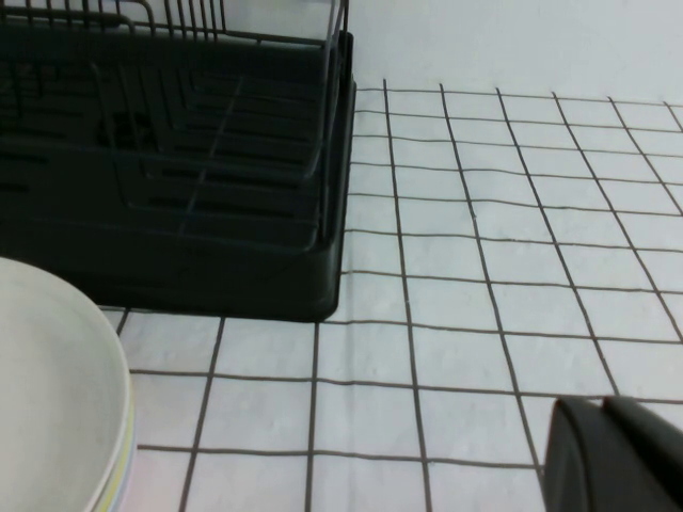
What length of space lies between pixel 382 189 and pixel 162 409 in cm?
23.1

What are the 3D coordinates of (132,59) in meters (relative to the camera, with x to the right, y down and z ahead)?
(-0.100, -0.102, 0.324)

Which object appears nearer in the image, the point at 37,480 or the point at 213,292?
the point at 37,480

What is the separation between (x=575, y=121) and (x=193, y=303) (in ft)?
1.28

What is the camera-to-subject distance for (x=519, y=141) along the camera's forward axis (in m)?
0.54

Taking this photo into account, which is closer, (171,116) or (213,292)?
(213,292)

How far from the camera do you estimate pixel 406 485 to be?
0.30 meters

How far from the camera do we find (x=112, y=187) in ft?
1.13

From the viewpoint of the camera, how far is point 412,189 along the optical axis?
0.47 meters

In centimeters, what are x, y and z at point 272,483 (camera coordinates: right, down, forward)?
(-2.7, 9.9, 29.2)

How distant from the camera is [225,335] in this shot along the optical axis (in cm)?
35.1

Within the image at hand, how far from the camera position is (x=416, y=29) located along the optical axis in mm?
572

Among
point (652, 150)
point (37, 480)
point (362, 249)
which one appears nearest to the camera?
point (37, 480)

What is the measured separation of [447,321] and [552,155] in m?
0.23

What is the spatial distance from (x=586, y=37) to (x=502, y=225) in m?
0.24

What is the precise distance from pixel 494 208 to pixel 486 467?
0.21 meters

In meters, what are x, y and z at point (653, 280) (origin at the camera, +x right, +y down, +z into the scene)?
(0.205, 0.011, 0.416)

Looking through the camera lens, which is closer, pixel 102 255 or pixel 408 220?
pixel 102 255

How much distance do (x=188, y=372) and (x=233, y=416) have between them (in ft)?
0.12

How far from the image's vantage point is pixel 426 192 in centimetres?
46.9

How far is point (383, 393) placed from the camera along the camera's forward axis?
13.05 inches

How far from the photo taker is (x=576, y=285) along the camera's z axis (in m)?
0.41

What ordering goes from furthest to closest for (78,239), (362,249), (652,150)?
(652,150) > (362,249) > (78,239)
